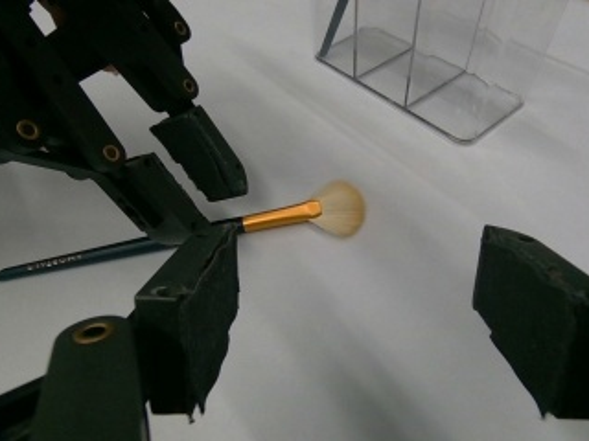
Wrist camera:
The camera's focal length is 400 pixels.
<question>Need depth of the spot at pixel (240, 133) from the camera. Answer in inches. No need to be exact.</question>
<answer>9 inches</answer>
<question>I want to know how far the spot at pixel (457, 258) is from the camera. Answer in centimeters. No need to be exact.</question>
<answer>16 centimeters</answer>
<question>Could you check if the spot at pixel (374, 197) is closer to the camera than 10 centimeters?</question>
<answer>no</answer>
